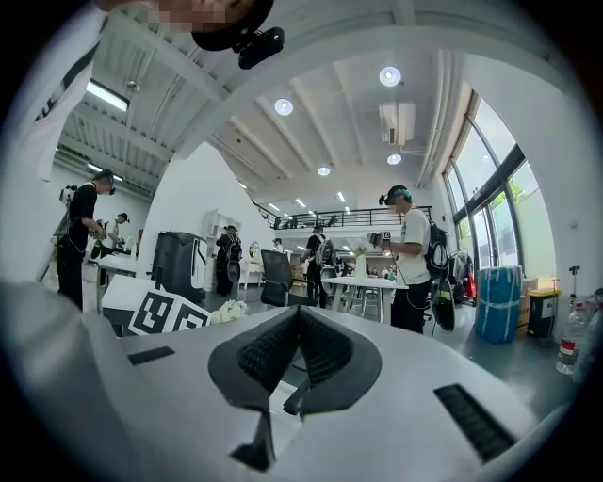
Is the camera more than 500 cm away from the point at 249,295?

No.

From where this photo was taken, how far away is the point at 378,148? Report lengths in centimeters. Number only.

437.8

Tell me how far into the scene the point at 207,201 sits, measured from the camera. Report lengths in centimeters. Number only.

295.1

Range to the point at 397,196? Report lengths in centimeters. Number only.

111.6

